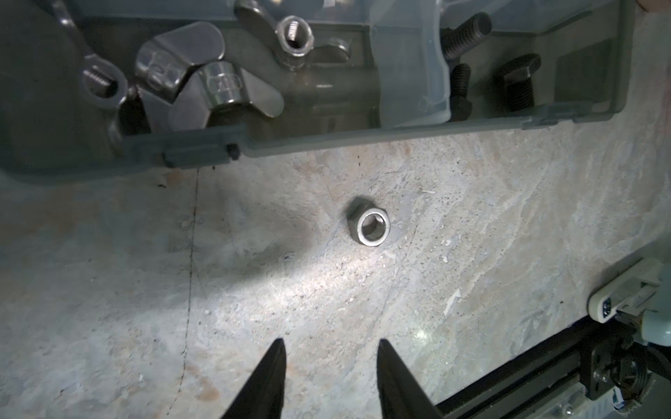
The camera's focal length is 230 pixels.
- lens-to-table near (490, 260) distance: 19.9 cm
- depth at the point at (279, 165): 13.8 cm
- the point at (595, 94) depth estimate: 15.5 cm
